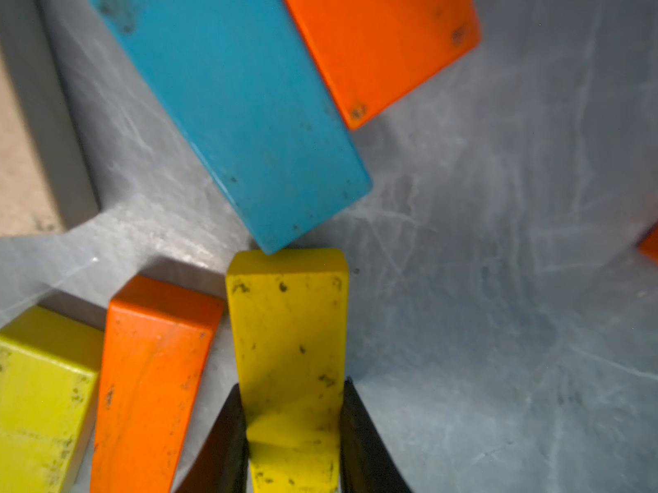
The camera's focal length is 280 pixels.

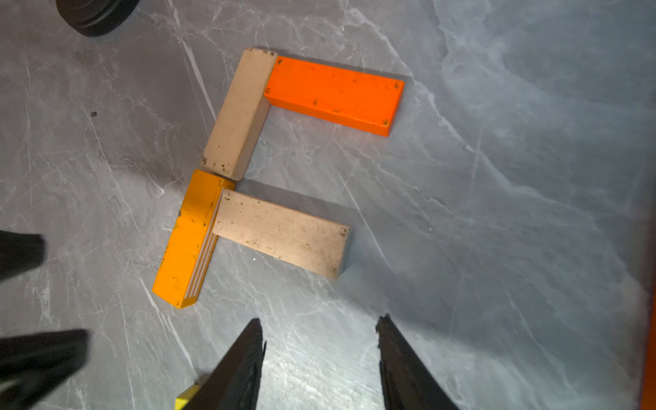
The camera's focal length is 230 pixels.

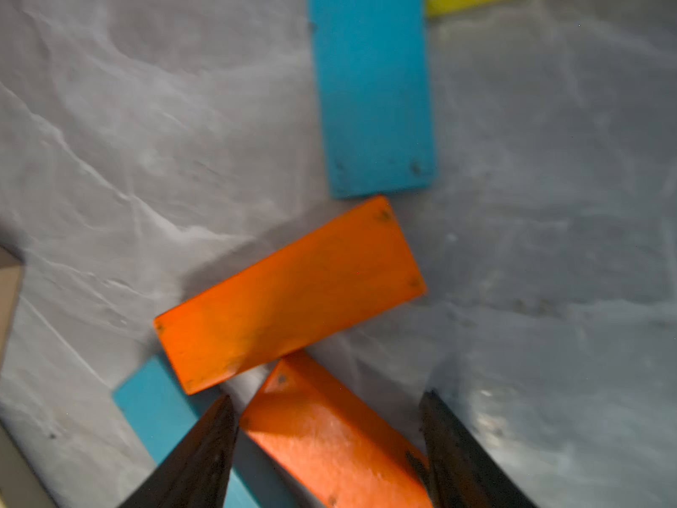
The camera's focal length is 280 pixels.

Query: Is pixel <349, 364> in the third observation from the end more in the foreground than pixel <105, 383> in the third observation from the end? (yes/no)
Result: No.
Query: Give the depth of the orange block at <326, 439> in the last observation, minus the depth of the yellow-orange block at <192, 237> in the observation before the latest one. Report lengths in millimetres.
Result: -68 mm.
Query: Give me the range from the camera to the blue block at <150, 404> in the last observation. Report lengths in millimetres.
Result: 106 mm.
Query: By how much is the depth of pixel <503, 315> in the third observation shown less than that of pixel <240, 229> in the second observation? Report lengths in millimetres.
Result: 57 mm.
